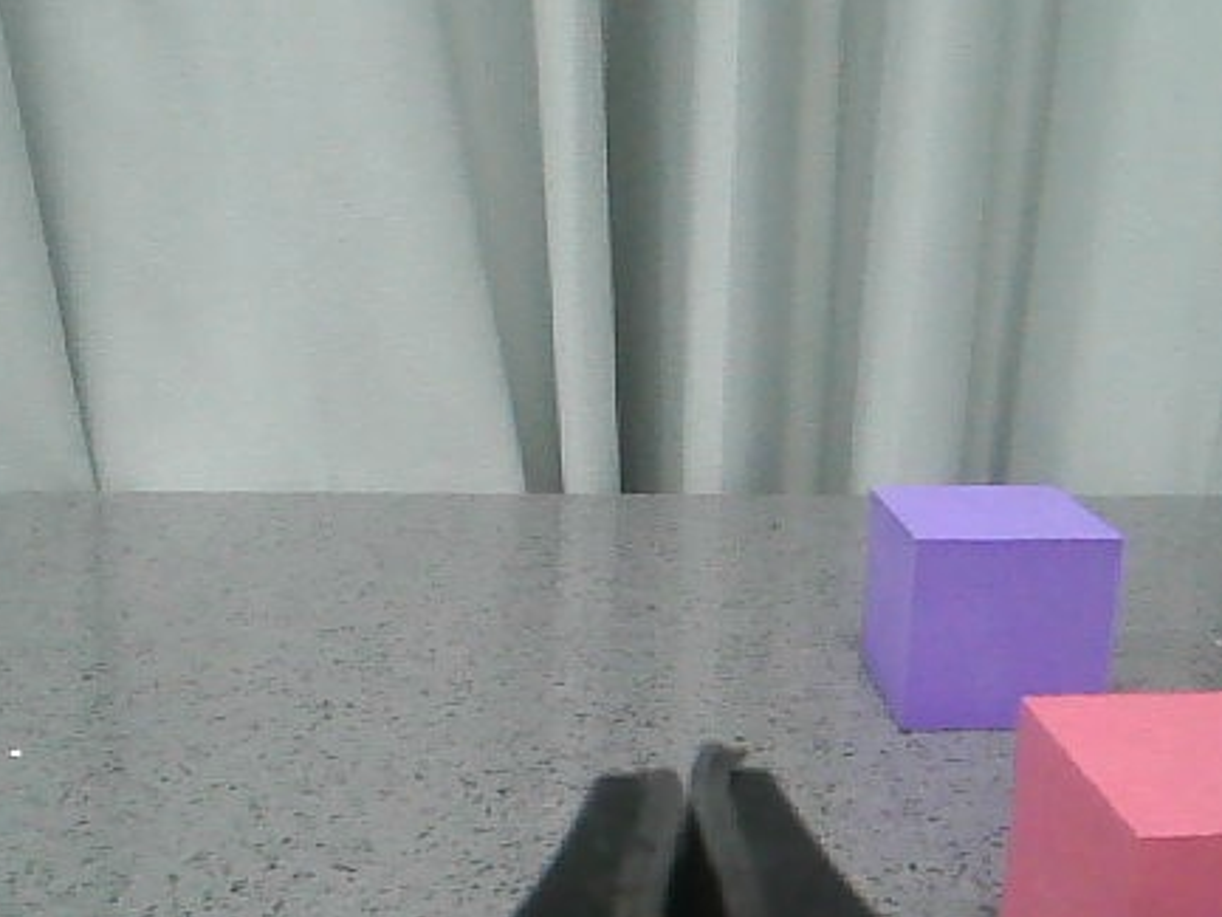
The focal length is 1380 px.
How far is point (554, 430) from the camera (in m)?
0.673
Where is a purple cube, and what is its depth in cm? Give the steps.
Location: (994, 582)
Edges: (867, 608), (1116, 608)
Size in pixels = 1116 - 867 = 249 px
Physical size ≈ 7.6 cm
Depth = focal length · physical size / size in pixels = 1380 · 7.6 / 249 = 42.1 cm
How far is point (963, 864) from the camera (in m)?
0.337
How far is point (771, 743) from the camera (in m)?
0.399
